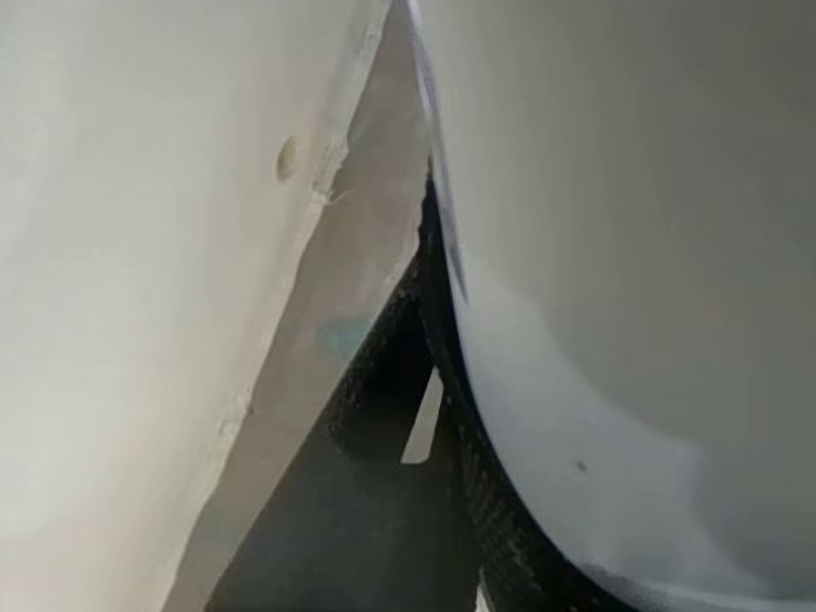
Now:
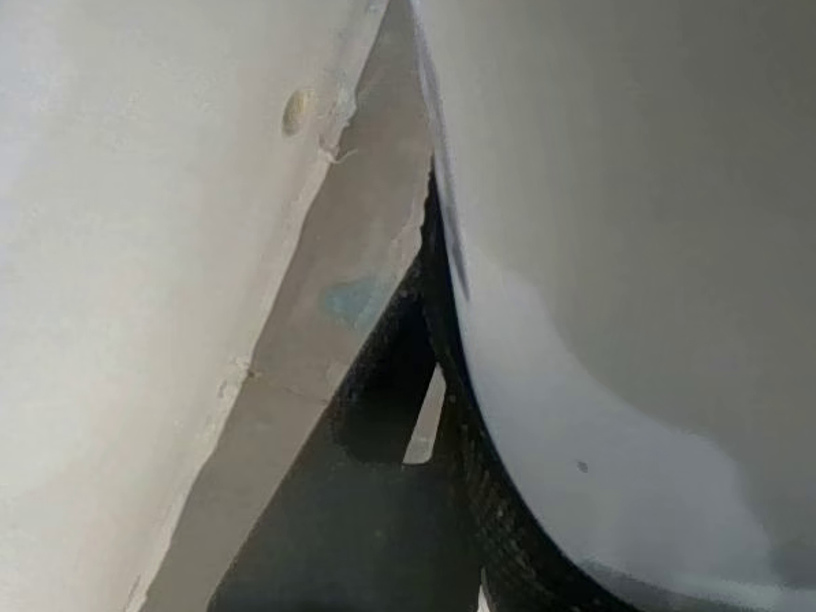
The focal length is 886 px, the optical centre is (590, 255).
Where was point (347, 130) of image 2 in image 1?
[340, 172]
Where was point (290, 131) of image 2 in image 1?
[284, 176]
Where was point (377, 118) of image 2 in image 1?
[369, 159]
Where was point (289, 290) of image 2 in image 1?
[286, 327]
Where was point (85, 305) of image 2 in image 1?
[88, 346]
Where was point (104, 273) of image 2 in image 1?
[107, 315]
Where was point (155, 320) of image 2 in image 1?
[156, 359]
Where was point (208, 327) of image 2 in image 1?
[208, 365]
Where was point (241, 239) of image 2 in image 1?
[238, 280]
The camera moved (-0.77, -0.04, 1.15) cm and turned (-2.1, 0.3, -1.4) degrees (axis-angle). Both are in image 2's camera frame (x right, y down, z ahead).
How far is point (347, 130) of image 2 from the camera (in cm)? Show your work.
In image 1: (340, 172)
Lens distortion: small
Without the rotation = (340, 172) rotated by (2.1, -0.3, 1.4) degrees = (336, 133)
Shift in x = 336 - 347 = -11 px
Pixels from centre = 336 - 590 = -254 px
Depth = (focal length * move right - pixels from centre * move ahead) / shift = (886 * (-0.77) - (-254) * 1.15) / (-11) = (-682.22 - (-292.1)) / (-11) = -390.12 / (-11) = 35.5 cm
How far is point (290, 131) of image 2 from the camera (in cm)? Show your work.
In image 1: (284, 176)
Lens distortion: small
Without the rotation = (284, 176) rotated by (2.1, -0.3, 1.4) degrees = (280, 135)
Shift in x = 280 - 290 = -10 px
Pixels from centre = 280 - 590 = -310 px
Depth = (focal length * move right - pixels from centre * move ahead) / shift = (886 * (-0.77) - (-310) * 1.15) / (-10) = (-682.22 - (-356.5)) / (-10) = -325.72 / (-10) = 32.6 cm
